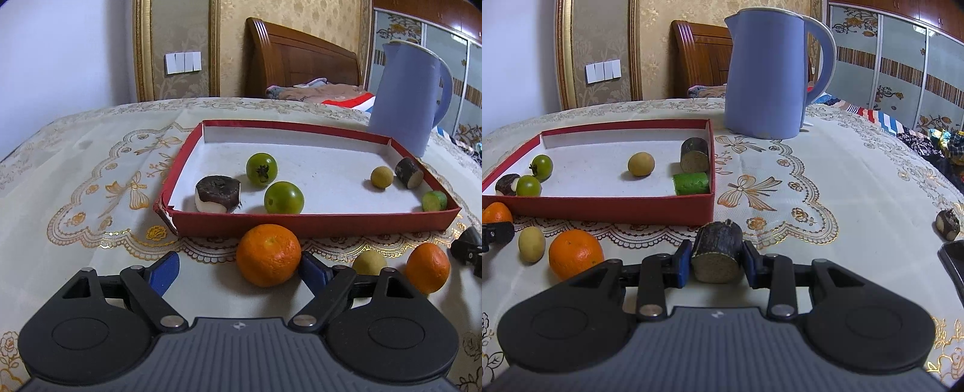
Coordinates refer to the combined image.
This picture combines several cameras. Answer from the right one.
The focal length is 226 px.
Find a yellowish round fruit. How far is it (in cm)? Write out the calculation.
Pixel: (641, 163)
Opposite edges: (641, 152), (641, 177)
Apparent size = 177 - 152 = 25 px
Physical size: about 2.8 cm
Depth = focal length * physical size / apparent size = 226 * 2.8 / 25 = 25.3 cm
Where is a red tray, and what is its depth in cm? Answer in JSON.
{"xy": [602, 210], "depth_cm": 17.4}
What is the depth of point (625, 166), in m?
0.272
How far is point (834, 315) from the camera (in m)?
0.049
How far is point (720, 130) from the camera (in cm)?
38.9
